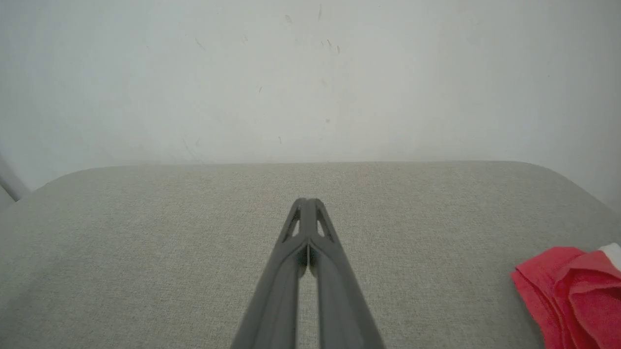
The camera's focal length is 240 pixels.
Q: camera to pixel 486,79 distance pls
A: Approx. 50.4 cm
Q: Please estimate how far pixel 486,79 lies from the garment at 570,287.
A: Approx. 46.8 cm
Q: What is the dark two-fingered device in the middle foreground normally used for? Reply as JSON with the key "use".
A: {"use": "gripping and picking up objects"}
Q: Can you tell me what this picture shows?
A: A dark gripper points out over a mostly empty grey surface in front of a pale wall, with a crumpled red cloth with a white part at the right edge.
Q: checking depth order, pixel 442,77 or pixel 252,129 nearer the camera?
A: Pixel 442,77
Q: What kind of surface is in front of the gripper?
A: A flat, plain grey surface
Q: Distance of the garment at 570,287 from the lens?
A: Approx. 17.9 cm
